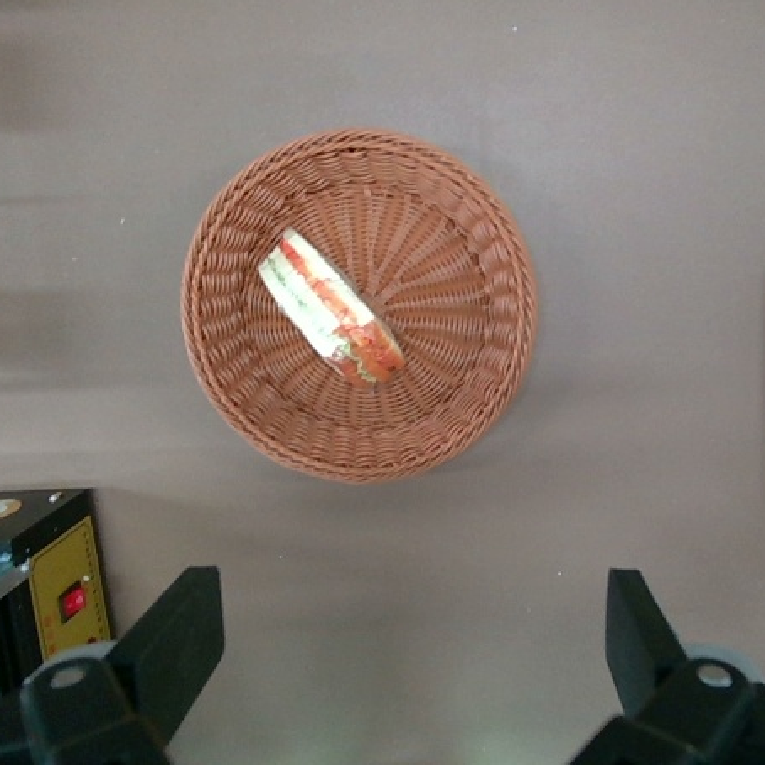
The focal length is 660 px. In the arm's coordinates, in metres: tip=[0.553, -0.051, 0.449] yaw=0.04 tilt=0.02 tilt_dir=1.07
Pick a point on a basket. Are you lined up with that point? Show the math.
Basket: at (465, 278)
Where the gripper would land: (447, 355)
Offset right in the image ≈ 0.018 m
Offset up in the image ≈ 0.069 m
Image right, in the arm's axes = (cos(yaw), sin(yaw)) = (cos(0.04), sin(0.04)) = (0.999, 0.040)
Image up, in the arm's axes = (-sin(yaw), cos(yaw)) = (-0.040, 0.999)
Move = offset right × image right + offset up × image up = 0.018 × (0.999, 0.040) + 0.069 × (-0.040, 0.999) = (0.015, 0.070) m
Goal = tip + move = (0.553, -0.051) + (0.015, 0.070) = (0.568, 0.019) m
Distance to move = √(0.015² + 0.070²) = 0.072 m
Lined up (within 0.02 m)? 0.072 ≥ 0.02, so no
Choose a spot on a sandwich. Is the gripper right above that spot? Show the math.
Sandwich: at (332, 309)
Where the gripper would land: (447, 355)
Offset right in the image ≈ -0.083 m
Offset up in the image ≈ 0.049 m
Image right, in the arm's axes = (cos(yaw), sin(yaw)) = (cos(0.04), sin(0.04)) = (0.999, 0.040)
Image up, in the arm's axes = (-sin(yaw), cos(yaw)) = (-0.040, 0.999)
Move = offset right × image right + offset up × image up = -0.083 × (0.999, 0.040) + 0.049 × (-0.040, 0.999) = (-0.085, 0.046) m
Goal = tip + move = (0.553, -0.051) + (-0.085, 0.046) = (0.468, -0.005) m
Distance to move = √((-0.085)² + 0.046²) = 0.097 m
Lined up (within 0.02 m)? 0.097 ≥ 0.02, so no
